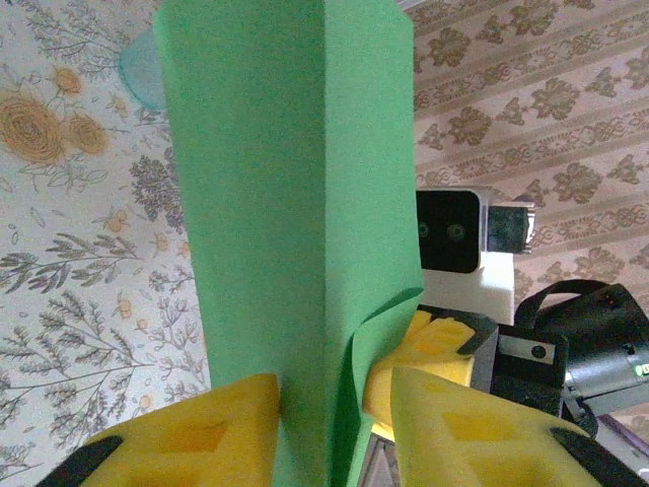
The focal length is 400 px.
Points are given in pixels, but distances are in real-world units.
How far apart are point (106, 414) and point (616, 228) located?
704 mm

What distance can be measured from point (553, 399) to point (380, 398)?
0.090 m

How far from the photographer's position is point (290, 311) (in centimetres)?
9.5

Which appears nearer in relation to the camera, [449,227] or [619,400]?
[449,227]

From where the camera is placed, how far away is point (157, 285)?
316mm

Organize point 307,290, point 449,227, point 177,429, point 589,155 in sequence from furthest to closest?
point 589,155 > point 449,227 > point 307,290 > point 177,429

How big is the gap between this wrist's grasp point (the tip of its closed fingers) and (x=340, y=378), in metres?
0.010

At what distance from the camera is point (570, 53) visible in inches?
24.30

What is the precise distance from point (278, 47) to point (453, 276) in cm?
15.3

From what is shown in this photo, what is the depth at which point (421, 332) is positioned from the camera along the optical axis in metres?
0.156

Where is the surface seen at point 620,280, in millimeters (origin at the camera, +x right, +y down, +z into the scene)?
(458, 57, 613)

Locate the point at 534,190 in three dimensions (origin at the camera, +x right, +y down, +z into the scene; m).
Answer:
(0.339, -0.088, 0.644)

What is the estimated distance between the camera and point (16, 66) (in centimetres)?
24.8

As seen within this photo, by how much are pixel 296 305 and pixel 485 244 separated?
12.8cm

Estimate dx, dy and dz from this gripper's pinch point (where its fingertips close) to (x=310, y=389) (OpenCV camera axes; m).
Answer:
(-0.006, 0.001, 0.002)

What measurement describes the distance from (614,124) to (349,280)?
2.263 ft

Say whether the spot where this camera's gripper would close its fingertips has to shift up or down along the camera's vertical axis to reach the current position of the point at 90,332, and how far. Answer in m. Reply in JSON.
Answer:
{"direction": "down", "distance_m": 0.022}

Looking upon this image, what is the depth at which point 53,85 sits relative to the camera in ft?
0.884

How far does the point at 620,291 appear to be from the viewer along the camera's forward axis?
0.735 feet

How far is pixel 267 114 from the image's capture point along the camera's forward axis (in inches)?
3.37

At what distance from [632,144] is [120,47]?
69.4 centimetres

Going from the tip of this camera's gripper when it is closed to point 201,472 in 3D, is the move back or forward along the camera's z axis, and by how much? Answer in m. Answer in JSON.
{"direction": "back", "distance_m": 0.037}

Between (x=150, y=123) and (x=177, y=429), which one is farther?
(x=150, y=123)

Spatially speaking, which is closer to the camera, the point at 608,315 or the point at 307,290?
the point at 307,290

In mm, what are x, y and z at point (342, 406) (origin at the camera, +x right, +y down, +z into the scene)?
(4, 43, 105)

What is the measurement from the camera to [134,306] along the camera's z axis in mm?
289

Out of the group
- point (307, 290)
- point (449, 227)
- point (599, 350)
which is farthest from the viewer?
point (599, 350)
